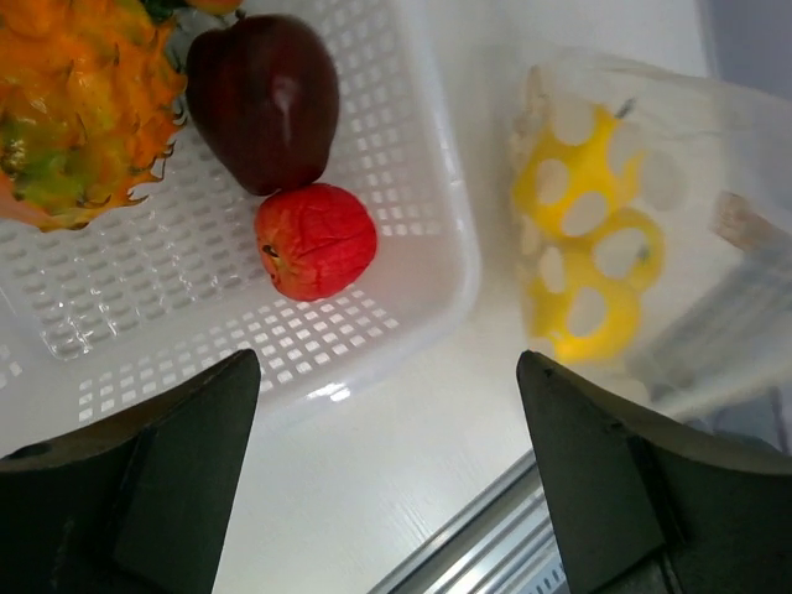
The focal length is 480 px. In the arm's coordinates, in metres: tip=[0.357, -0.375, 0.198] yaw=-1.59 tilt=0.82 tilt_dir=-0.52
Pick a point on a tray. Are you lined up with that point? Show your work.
Tray: at (408, 297)
Spot straight below the gripper: (277, 293)
Gap right in the picture ~ 0.063 m
Gap up in the picture ~ 0.000 m
Picture right, in the arm's axes = (cos(yaw), sin(yaw)) = (cos(-1.59), sin(-1.59)) = (-0.019, -1.000)
Picture up, in the arm's axes = (-sin(yaw), cos(yaw)) = (1.000, -0.019)
Move = gap right * picture right + gap up * picture up = 0.063 * (-0.019, -1.000) + 0.000 * (1.000, -0.019) = (-0.001, -0.063) m
New position = tip + move = (0.357, -0.375) + (-0.001, -0.063) = (0.356, -0.438) m
Length of the move = sqrt((-0.001)**2 + (-0.063)**2) = 0.063 m
Lined up (within 0.02 m)? 0.063 >= 0.02, so no
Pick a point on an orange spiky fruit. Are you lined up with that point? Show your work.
Orange spiky fruit: at (74, 111)
Spot straight below the gripper: (277, 293)
Gap right in the picture ~ -0.086 m
Gap up in the picture ~ 0.080 m
Picture right, in the arm's axes = (cos(yaw), sin(yaw)) = (cos(-1.59), sin(-1.59)) = (-0.019, -1.000)
Picture up, in the arm's axes = (-sin(yaw), cos(yaw)) = (1.000, -0.019)
Move = gap right * picture right + gap up * picture up = -0.086 * (-0.019, -1.000) + 0.080 * (1.000, -0.019) = (0.082, 0.084) m
New position = tip + move = (0.357, -0.375) + (0.082, 0.084) = (0.439, -0.291) m
Length of the move = sqrt(0.082**2 + 0.084**2) = 0.117 m
Lined up (within 0.02 m)? 0.117 >= 0.02, so no
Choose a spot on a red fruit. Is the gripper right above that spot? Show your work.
Red fruit: at (316, 241)
Spot straight below the gripper: (277, 293)
Gap right in the picture ~ 0.013 m
Gap up in the picture ~ 0.031 m
Picture right, in the arm's axes = (cos(yaw), sin(yaw)) = (cos(-1.59), sin(-1.59)) = (-0.019, -1.000)
Picture up, in the arm's axes = (-sin(yaw), cos(yaw)) = (1.000, -0.019)
Move = gap right * picture right + gap up * picture up = 0.013 * (-0.019, -1.000) + 0.031 * (1.000, -0.019) = (0.031, -0.014) m
New position = tip + move = (0.357, -0.375) + (0.031, -0.014) = (0.388, -0.389) m
Length of the move = sqrt(0.031**2 + (-0.014)**2) = 0.034 m
Lined up (within 0.02 m)? 0.034 >= 0.02, so no
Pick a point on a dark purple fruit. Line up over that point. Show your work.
Dark purple fruit: at (262, 99)
Spot straight below the gripper: (277, 293)
Gap right in the picture ~ -0.014 m
Gap up in the picture ~ 0.099 m
Picture right, in the arm's axes = (cos(yaw), sin(yaw)) = (cos(-1.59), sin(-1.59)) = (-0.019, -1.000)
Picture up, in the arm's axes = (-sin(yaw), cos(yaw)) = (1.000, -0.019)
Move = gap right * picture right + gap up * picture up = -0.014 * (-0.019, -1.000) + 0.099 * (1.000, -0.019) = (0.099, 0.012) m
New position = tip + move = (0.357, -0.375) + (0.099, 0.012) = (0.456, -0.363) m
Length of the move = sqrt(0.099**2 + 0.012**2) = 0.100 m
Lined up already (within 0.02 m)? 0.100 >= 0.02, so no
